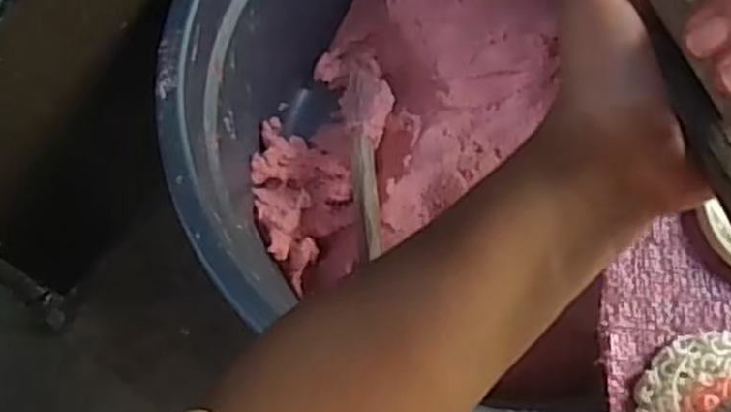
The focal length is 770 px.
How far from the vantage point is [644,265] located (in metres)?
0.38

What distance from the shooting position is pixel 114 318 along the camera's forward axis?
0.58 m

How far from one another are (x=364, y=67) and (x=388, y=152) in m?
0.07

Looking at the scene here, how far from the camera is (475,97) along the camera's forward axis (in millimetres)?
560

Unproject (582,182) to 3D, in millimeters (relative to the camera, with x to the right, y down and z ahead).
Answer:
(76, -8, 269)

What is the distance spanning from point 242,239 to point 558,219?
0.21m

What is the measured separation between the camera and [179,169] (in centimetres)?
41.4

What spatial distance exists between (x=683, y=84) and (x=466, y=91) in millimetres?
296

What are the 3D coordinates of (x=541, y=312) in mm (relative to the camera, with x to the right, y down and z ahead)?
(65, 40, 285)

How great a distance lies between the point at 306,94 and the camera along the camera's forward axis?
0.61 meters

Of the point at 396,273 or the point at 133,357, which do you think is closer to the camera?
the point at 396,273

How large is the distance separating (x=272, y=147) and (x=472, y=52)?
0.531ft

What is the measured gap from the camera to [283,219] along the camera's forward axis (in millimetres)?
507

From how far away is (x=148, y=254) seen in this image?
1.894 ft

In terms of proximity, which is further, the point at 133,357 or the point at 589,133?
the point at 133,357

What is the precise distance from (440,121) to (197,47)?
0.600 feet

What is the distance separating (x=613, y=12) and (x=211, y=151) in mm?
265

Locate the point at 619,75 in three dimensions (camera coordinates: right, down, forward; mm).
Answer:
(86, -44, 262)

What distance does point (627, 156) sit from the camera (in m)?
0.27

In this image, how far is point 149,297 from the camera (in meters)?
0.58
